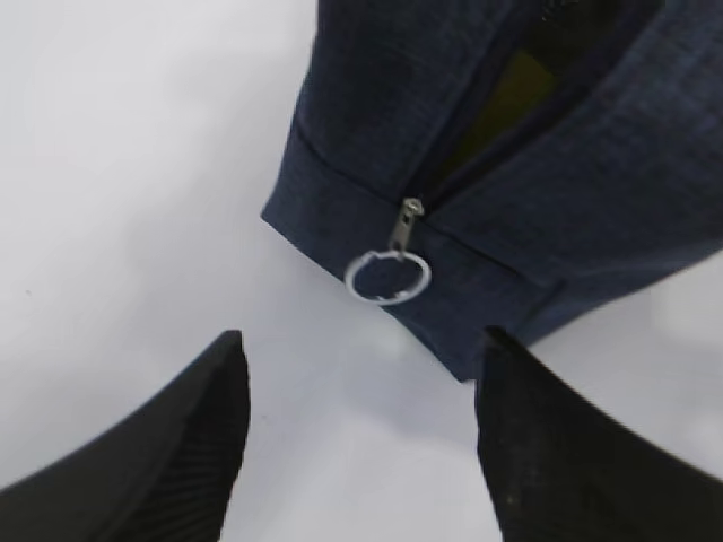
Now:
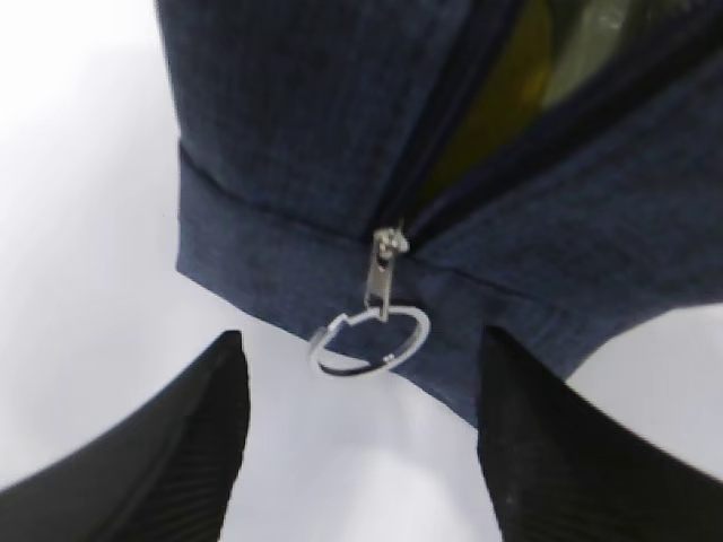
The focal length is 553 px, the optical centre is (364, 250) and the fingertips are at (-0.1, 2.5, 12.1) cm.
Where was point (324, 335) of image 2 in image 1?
[359, 261]
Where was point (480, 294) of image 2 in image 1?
[465, 255]
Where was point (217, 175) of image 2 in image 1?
[317, 147]
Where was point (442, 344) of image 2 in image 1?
[436, 292]
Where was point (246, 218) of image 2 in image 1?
[327, 178]
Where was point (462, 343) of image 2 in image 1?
[450, 293]
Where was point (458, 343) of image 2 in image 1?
[447, 293]
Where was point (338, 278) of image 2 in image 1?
[376, 227]
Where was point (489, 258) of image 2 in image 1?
[472, 229]
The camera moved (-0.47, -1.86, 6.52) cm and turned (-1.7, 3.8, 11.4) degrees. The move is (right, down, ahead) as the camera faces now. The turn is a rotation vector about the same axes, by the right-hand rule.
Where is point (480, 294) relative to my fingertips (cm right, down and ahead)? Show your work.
Same point in image 1: (465, 255)
Lens distortion: small
With the camera's turn undone = (465, 255) rotated by (1.7, -3.8, -11.4) degrees = (425, 222)
Disparity in y = 222 - 294 = -72 px
Pixels from centre = 222 - 250 = -28 px
Depth = (focal length · move down - pixels from centre · move ahead) / disparity = (553 · (-1.86) - (-28) · 6.52) / (-72) = (-1028.58 - (-182.56)) / (-72) = -846.02 / (-72) = 11.8 cm
Right of the camera = (x - centre x) · depth / focal length = (480 - 364) · 11.8 / 553 = 2.5 cm
Down from the camera = (y - centre y) · depth / focal length = (294 - 250) · 11.8 / 553 = 0.9 cm
From the fingertips = (right, down, depth) - fingertips = (2.5, 0.9, 11.8) - (-0.1, 2.5, 12.1) = (2.6, -1.6, -0.3) cm
Is that point where the fingertips would close? maybe
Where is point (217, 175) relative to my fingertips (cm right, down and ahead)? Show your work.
Same point in image 1: (317, 147)
Lens distortion: small
With the camera's turn undone = (317, 147) rotated by (1.7, -3.8, -11.4) degrees = (258, 144)
Disparity in x = 258 - 217 = 41 px
Pixels from centre = 258 - 364 = -106 px
Depth = (focal length · move right - pixels from centre · move ahead) / disparity = (553 · (-0.47) - (-106) · 6.52) / 41 = (-259.91 - (-691.12)) / 41 = 431.21 / 41 = 10.5 cm
Right of the camera = (x - centre x) · depth / focal length = (217 - 364) · 10.5 / 553 = -2.8 cm
Down from the camera = (y - centre y) · depth / focal length = (175 - 250) · 10.5 / 553 = -1.4 cm
From the fingertips = (right, down, depth) - fingertips = (-2.8, -1.4, 10.5) - (-0.1, 2.5, 12.1) = (-2.7, -3.9, -1.6) cm
Is that point where the fingertips would close? no
